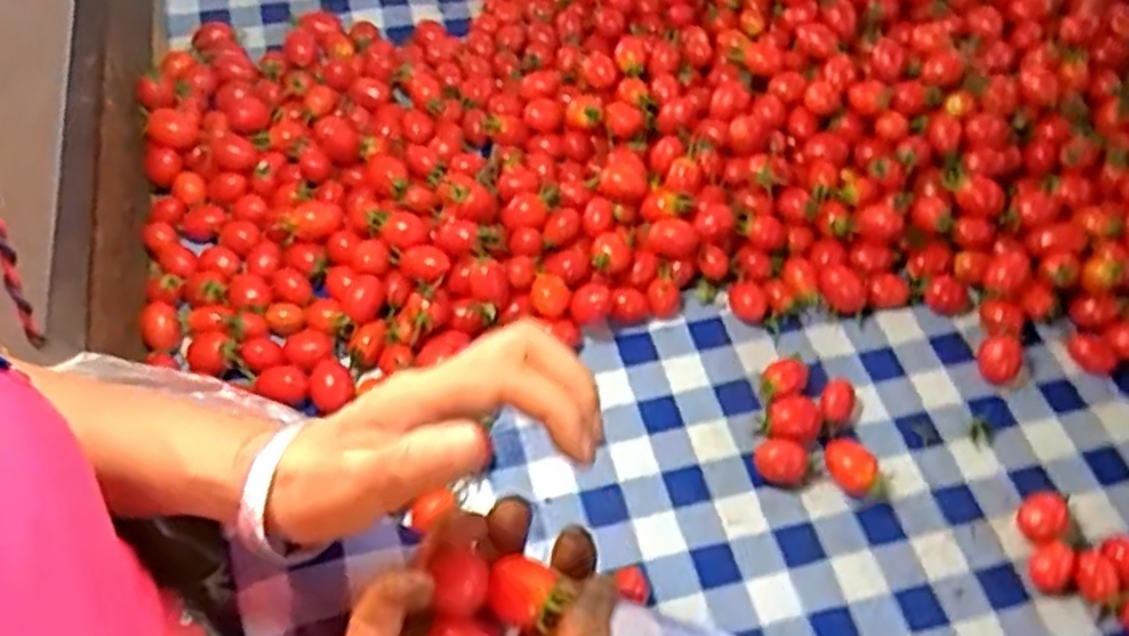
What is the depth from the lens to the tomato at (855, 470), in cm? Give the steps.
Opposite edges: (852, 439), (852, 496)
True span parallel to the image plane ~ 3.3 cm
Apparent span = 496 - 439 = 57 px
Focal length ~ 910 px
Distance from the camera = focal length * true span / apparent span = 910 * 3.3 / 57 = 52.7 cm
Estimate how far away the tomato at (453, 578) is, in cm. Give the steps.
Opposite edges: (457, 546), (457, 617)
True span parallel to the image plane ~ 2.5 cm
Apparent span = 617 - 546 = 71 px
Distance from the camera = focal length * true span / apparent span = 910 * 2.5 / 71 = 32.0 cm
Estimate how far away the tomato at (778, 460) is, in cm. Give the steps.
Opposite edges: (753, 463), (810, 463)
True span parallel to the image plane ~ 3.3 cm
Apparent span = 810 - 753 = 57 px
Distance from the camera = focal length * true span / apparent span = 910 * 3.3 / 57 = 52.7 cm
